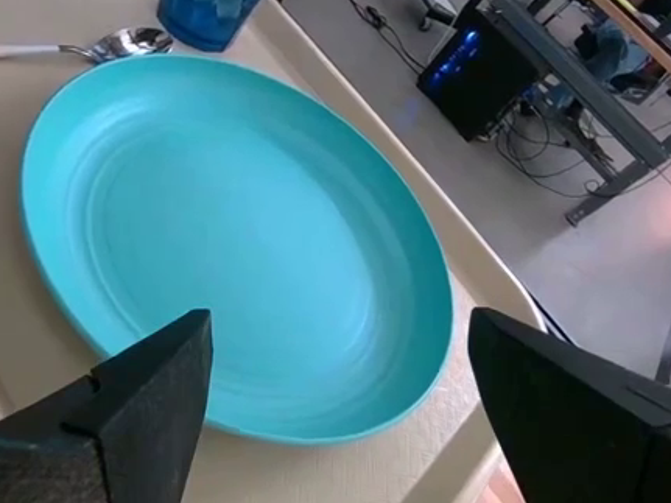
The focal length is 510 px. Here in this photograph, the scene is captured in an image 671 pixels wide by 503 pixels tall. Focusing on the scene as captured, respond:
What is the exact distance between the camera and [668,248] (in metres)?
3.248

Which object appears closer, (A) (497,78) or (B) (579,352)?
(B) (579,352)

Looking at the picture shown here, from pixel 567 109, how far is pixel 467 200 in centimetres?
107.0

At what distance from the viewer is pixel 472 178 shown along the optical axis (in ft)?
8.201

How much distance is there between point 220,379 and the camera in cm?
23.4

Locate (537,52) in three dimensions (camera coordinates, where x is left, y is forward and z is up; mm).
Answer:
(-1003, 2552, 994)

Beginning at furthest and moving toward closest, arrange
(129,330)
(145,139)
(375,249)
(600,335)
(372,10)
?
(372,10)
(600,335)
(375,249)
(145,139)
(129,330)

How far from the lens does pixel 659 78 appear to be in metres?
2.574

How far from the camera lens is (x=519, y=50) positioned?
2528 mm

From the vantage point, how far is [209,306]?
0.253 m

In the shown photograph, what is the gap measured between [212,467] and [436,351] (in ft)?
0.424

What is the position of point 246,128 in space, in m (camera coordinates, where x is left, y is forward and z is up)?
(0.062, 0.343, 0.085)

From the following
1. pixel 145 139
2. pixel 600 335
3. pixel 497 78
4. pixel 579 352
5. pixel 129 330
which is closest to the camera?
pixel 579 352

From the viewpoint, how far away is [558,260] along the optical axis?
243.2 centimetres

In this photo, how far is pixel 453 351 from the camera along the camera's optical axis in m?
0.352

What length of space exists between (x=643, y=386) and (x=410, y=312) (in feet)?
0.791

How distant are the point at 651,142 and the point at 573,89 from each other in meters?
0.430

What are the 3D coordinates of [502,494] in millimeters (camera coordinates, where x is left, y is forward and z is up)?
(-97, 303, -142)

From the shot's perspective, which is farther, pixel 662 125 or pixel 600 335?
pixel 662 125

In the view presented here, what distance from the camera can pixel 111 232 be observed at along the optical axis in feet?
0.802

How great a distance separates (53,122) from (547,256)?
96.37 inches

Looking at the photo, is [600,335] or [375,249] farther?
[600,335]

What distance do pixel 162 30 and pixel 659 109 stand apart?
9.700 ft
